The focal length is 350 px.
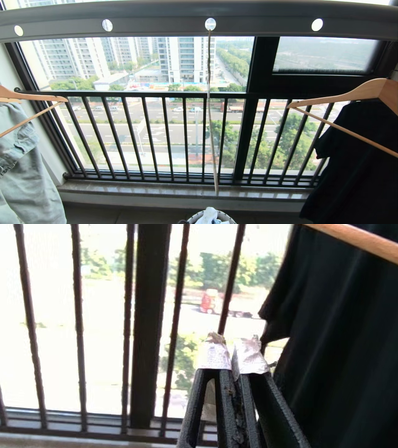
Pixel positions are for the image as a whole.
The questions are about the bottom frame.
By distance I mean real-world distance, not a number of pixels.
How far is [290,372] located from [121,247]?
51.2cm

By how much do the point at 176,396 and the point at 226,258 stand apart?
44.3 cm

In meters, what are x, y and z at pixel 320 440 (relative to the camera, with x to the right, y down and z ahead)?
(0.177, 0.152, 0.498)

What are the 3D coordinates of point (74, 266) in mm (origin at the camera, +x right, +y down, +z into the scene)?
(-290, -162, 841)

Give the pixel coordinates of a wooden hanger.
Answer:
[394,245]

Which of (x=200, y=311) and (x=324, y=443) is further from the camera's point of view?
(x=200, y=311)

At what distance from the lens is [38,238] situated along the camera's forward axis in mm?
816

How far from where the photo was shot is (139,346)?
0.954m

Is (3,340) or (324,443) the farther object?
(3,340)

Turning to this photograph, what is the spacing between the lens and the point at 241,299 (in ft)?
2.984

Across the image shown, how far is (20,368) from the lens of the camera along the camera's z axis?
3.274 ft

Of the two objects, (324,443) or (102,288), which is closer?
(324,443)

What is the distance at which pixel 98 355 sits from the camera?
0.988 m

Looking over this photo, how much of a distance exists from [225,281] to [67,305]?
404 mm

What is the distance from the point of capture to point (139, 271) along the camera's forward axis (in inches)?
33.65

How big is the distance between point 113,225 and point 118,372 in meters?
0.413

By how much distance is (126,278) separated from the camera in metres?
0.867

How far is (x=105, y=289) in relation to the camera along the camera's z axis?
0.895 meters
